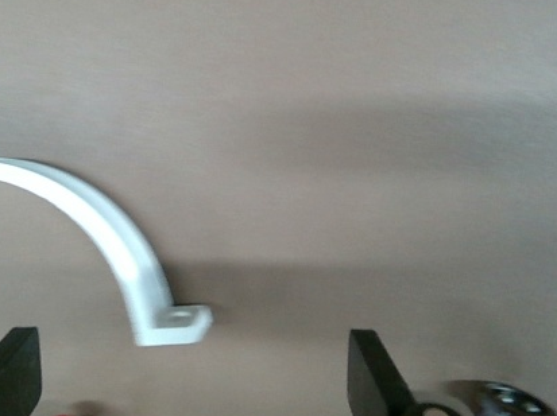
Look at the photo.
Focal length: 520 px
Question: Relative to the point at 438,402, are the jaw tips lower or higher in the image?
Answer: higher

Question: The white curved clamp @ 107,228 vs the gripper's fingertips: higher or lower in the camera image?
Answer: higher

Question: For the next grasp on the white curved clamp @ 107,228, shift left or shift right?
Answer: left

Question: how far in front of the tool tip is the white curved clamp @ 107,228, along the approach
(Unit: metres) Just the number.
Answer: 0.057

